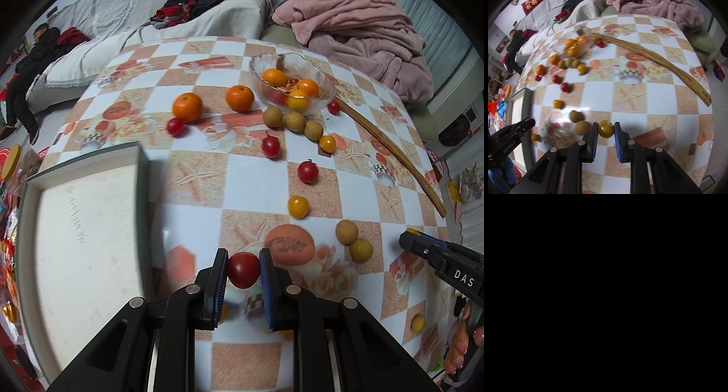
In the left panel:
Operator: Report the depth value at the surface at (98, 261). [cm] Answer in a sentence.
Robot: Measured from the camera, the surface at (98, 261) is 14 cm away.
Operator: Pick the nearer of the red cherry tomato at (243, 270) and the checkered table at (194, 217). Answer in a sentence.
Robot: For the red cherry tomato at (243, 270) versus the checkered table at (194, 217), closer to the camera is the red cherry tomato.
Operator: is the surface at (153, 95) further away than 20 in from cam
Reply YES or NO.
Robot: NO
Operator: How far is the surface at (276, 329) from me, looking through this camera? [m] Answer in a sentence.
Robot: In camera coordinates, the surface at (276, 329) has a depth of 0.07 m.
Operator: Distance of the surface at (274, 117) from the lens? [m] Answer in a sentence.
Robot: In camera coordinates, the surface at (274, 117) has a depth of 0.20 m.
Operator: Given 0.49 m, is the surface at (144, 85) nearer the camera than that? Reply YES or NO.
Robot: YES
